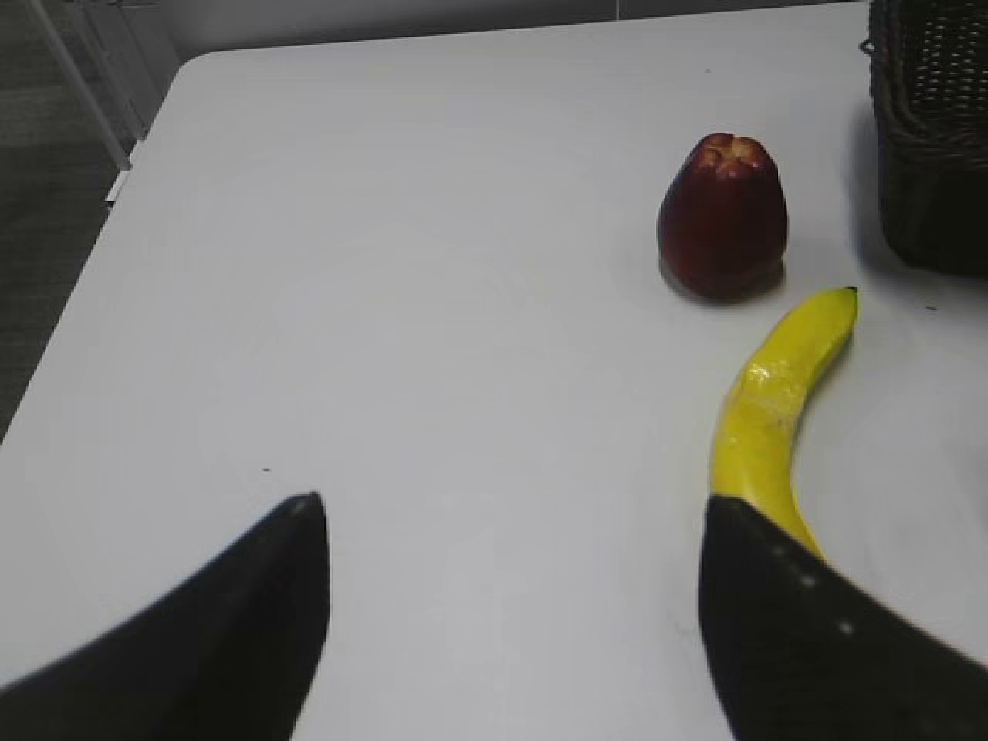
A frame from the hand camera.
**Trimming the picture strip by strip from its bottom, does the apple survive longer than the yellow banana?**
yes

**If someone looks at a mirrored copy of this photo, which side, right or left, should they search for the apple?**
left

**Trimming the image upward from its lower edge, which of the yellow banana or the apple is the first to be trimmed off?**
the yellow banana

